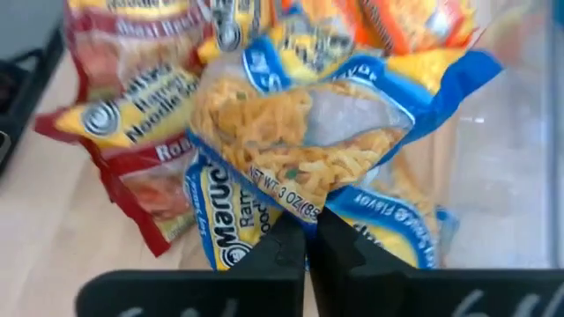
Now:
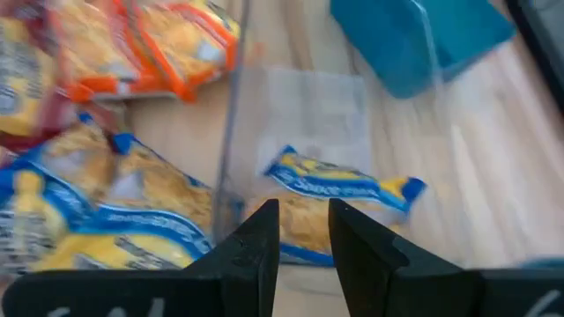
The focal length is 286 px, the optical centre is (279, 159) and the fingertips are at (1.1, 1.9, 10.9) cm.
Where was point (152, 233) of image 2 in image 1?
[393, 229]
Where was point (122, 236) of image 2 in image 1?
[362, 224]
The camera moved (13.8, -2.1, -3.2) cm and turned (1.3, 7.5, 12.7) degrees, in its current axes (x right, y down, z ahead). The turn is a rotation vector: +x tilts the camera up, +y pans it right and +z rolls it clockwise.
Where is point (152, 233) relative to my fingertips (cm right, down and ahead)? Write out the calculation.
In image 1: (393, 229)
Lens distortion: small
With the camera's turn undone = (393, 229) rotated by (-1.3, -7.5, -12.7) degrees = (365, 211)
Shift in x = 365 − 152 = 213 px
Pixels from centre = 365 − 279 = 86 px
Depth = (focal length × move right − pixels from centre × move ahead) ÷ shift = (286 × 13.8 − 86 × (-3.2)) ÷ 213 = (3946.8 − (-275.2)) ÷ 213 = 4222 ÷ 213 = 19.8 cm
Right of the camera = (x − centre x) × depth ÷ focal length = (152 − 279) × 19.8 ÷ 286 = -8.8 cm
Down from the camera = (y − centre y) × depth ÷ focal length = (233 − 159) × 19.8 ÷ 286 = 5.1 cm
Offset = (right, down, depth) − fingertips = (-8.8, 5.1, 19.8) − (1.1, 1.9, 10.9) = (-9.9, 3.2, 8.9) cm
Between the fingers? no
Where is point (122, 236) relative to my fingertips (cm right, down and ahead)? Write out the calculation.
In image 1: (362, 224)
Lens distortion: small
With the camera's turn undone = (362, 224) rotated by (-1.3, -7.5, -12.7) degrees = (336, 213)
Shift in x = 336 − 122 = 214 px
Pixels from centre = 336 − 279 = 57 px
Depth = (focal length × move right − pixels from centre × move ahead) ÷ shift = (286 × 13.8 − 57 × (-3.2)) ÷ 214 = (3946.8 − (-182.4)) ÷ 214 = 4129.2 ÷ 214 = 19.3 cm
Right of the camera ≈ -10.8 cm
Down from the camera ≈ 5.2 cm
Offset = (right, down, depth) − fingertips = (-10.8, 5.2, 19.3) − (1.1, 1.9, 10.9) = (-11.9, 3.3, 8.4) cm
Between the fingers? no
